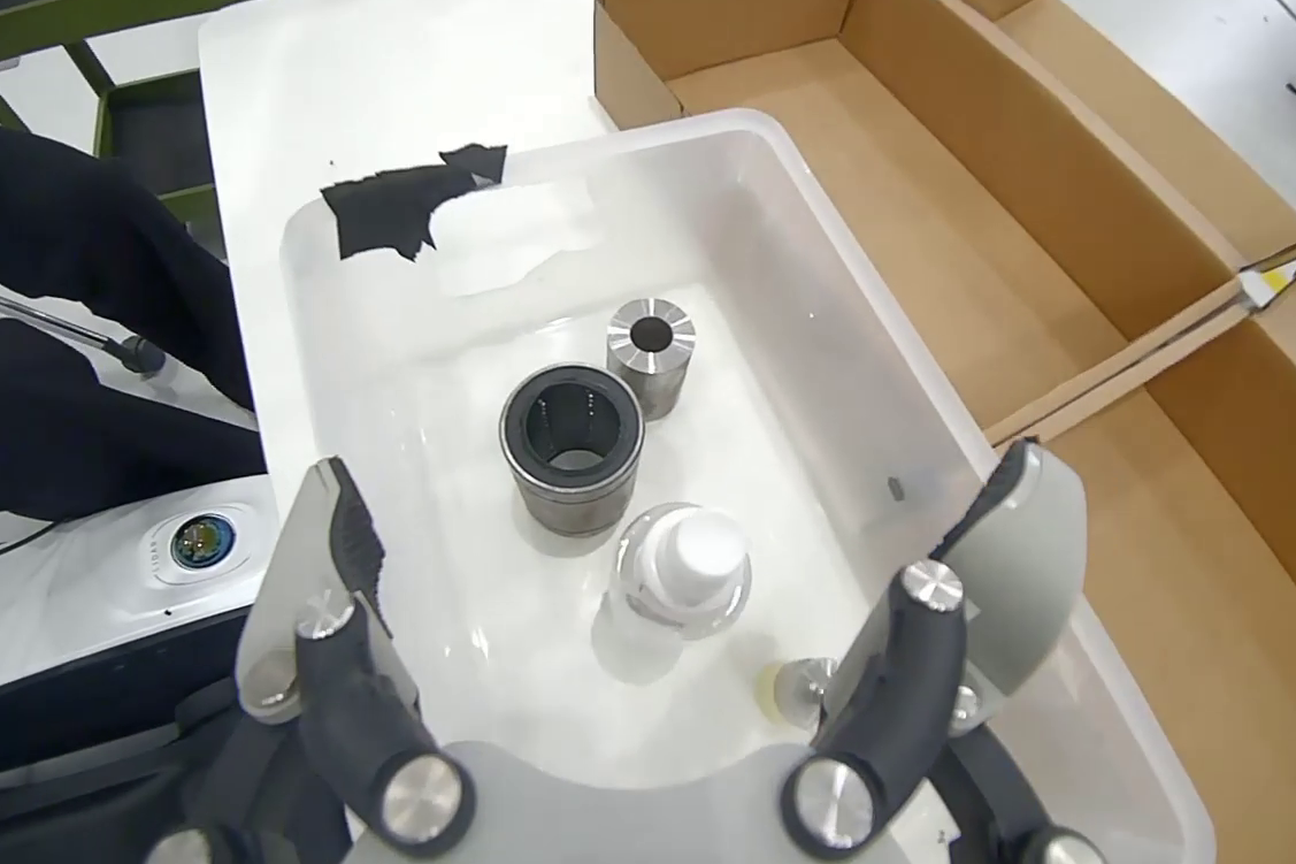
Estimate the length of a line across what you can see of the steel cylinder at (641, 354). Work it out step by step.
Actual span ≈ 3.5 cm
Edges: (606, 344), (686, 368)
Apparent span = √((686 − 606)² + (368 − 344)²) = 84 px
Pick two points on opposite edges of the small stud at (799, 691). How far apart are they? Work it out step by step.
Actual span ≈ 2.5 cm
Edges: (790, 724), (809, 658)
Apparent span = √((809 − 790)² + (724 − 658)²) = 69 px
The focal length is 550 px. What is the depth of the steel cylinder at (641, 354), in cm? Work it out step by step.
Distance = focal length × actual span ÷ apparent span = 550 × 3.5 ÷ 84 = 22.9 cm
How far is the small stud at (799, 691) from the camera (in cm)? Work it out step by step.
Distance = focal length × actual span ÷ apparent span = 550 × 2.5 ÷ 69 = 19.9 cm
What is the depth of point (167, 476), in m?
0.507
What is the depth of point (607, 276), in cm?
28.2
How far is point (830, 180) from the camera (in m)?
0.350
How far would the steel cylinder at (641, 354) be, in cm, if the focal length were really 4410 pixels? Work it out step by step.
Distance = focal length × actual span ÷ apparent span = 4410 × 3.5 ÷ 84 = 183.8 cm
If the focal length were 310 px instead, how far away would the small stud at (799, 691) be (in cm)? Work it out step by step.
Distance = focal length × actual span ÷ apparent span = 310 × 2.5 ÷ 69 = 11.2 cm
